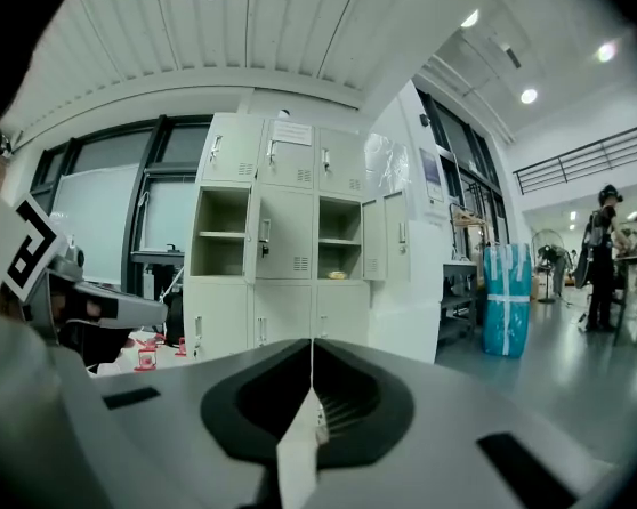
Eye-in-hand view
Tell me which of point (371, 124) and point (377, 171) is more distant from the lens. point (371, 124)
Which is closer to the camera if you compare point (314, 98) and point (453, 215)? point (314, 98)
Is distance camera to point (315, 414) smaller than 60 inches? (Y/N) Y
